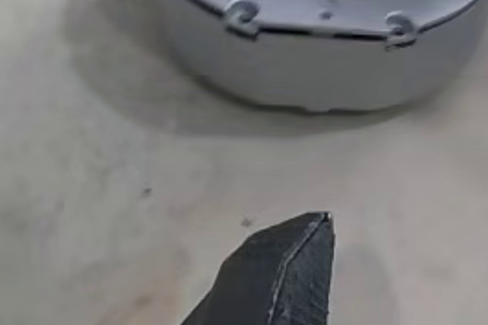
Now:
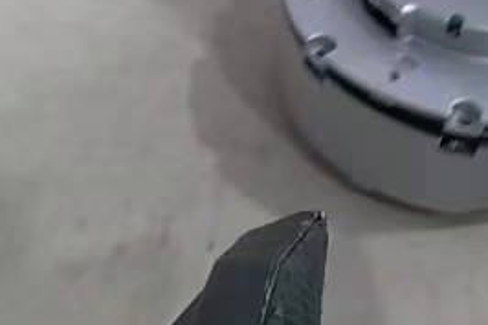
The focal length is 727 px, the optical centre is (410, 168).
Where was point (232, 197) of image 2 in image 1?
[159, 144]
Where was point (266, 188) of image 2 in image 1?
[192, 133]
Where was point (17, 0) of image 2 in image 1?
out of view
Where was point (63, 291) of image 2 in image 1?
[1, 244]
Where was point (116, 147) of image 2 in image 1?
[45, 109]
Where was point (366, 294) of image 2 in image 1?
hidden
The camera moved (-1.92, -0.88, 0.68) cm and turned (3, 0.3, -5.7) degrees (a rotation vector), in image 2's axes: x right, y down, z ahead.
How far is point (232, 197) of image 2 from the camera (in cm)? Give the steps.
Same point in image 1: (159, 144)
Lens distortion: small
Corrected for the turn = (159, 144) rotated by (-3, -0.3, 5.7) degrees = (157, 157)
Shift in x = 157 - 232 = -75 px
Pixels from centre = 157 - 410 = -253 px
Depth = (focal length * move right - pixels from centre * move ahead) / shift = (727 * (-1.92) - (-253) * 0.68) / (-75) = (-1395.84 - (-172.04)) / (-75) = -1223.8 / (-75) = 16.3 cm
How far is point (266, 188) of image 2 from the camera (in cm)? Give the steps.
Same point in image 1: (192, 133)
Lens distortion: small
Corrected for the turn = (192, 133) rotated by (-3, -0.3, 5.7) degrees = (191, 149)
Shift in x = 191 - 266 = -75 px
Pixels from centre = 191 - 410 = -219 px
Depth = (focal length * move right - pixels from centre * move ahead) / shift = (727 * (-1.92) - (-219) * 0.68) / (-75) = (-1395.84 - (-148.92)) / (-75) = -1246.92 / (-75) = 16.6 cm
